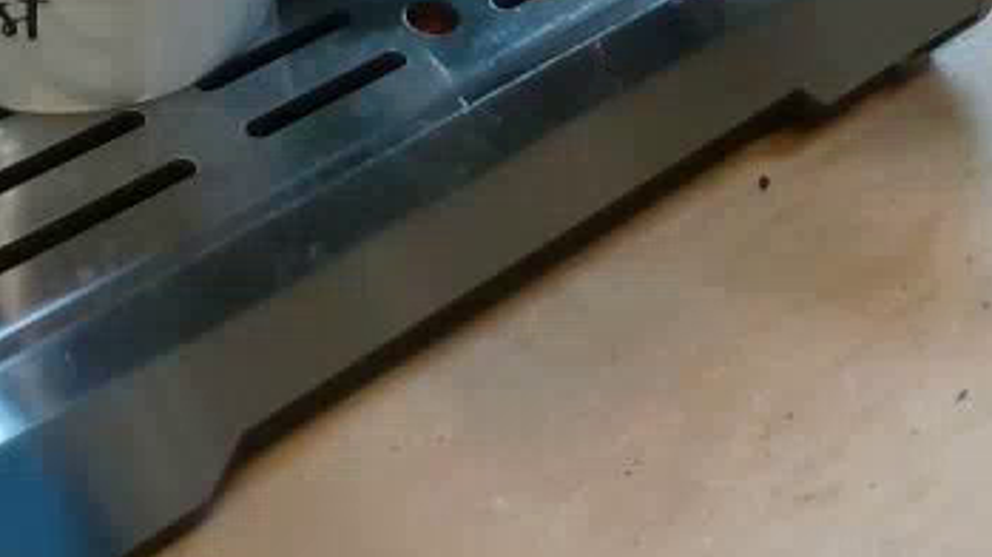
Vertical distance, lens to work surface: 10.6 inches
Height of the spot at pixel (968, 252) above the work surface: 0.0 inches
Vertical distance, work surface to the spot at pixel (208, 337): 1.9 inches
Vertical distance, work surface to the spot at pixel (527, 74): 2.2 inches
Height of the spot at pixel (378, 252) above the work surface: 1.8 inches
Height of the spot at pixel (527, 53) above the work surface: 2.2 inches
